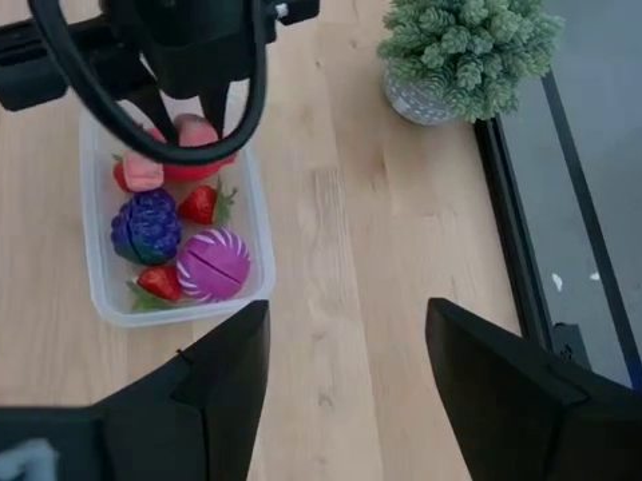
Would the hand remain short of the pink dragon fruit @ <213, 265> following a 30cm forward move along its axis? no
